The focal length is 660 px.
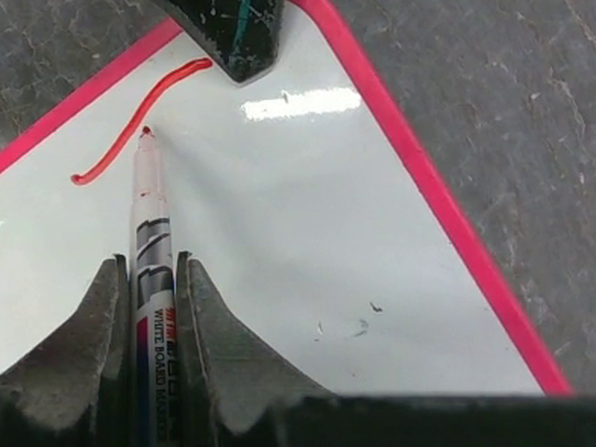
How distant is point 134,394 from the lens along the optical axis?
0.113 metres

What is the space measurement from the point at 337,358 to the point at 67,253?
9.1 cm

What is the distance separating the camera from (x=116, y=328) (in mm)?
99

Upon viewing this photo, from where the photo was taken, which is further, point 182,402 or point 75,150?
point 75,150

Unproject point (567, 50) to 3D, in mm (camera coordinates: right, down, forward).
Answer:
(170, -113, 463)

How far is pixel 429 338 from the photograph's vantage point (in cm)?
18.5

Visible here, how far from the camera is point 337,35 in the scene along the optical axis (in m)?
0.171

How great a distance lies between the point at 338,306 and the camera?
189 mm

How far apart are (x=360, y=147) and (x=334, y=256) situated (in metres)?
0.031

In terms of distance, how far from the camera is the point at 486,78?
0.438m

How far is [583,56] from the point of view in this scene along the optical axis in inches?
18.37

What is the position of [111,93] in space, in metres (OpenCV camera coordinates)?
(-0.055, -0.039, 0.187)

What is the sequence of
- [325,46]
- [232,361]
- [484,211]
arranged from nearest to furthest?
1. [232,361]
2. [325,46]
3. [484,211]

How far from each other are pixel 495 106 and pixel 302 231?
11.37 inches

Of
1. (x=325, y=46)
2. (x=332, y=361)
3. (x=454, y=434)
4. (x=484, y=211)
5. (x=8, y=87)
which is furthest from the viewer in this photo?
(x=484, y=211)

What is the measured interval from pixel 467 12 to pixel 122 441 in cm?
39.9

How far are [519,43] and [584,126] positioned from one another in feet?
0.222

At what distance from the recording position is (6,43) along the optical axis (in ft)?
1.084

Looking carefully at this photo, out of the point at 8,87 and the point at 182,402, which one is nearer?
the point at 182,402

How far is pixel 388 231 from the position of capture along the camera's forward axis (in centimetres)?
18.0

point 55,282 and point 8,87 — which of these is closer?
point 55,282

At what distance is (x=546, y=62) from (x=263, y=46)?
1.109 ft

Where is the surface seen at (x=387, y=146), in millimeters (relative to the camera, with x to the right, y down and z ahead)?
(22, -20, 175)
